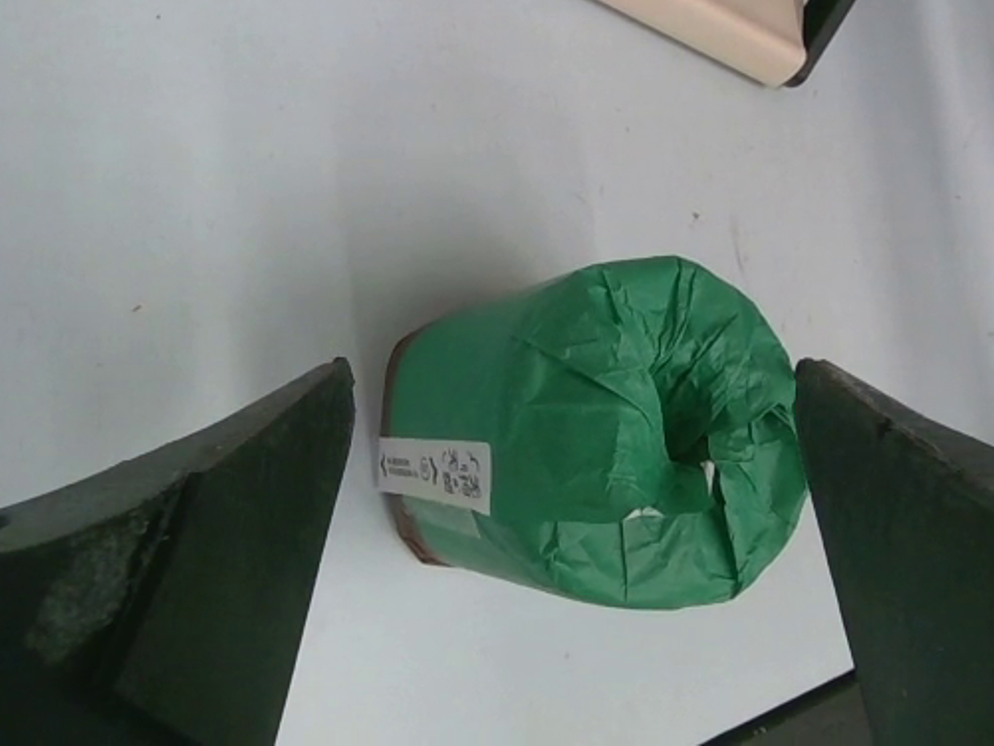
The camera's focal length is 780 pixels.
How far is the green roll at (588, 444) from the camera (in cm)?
21.8
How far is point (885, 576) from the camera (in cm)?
10.4
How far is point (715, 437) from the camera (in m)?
0.24
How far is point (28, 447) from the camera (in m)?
0.24
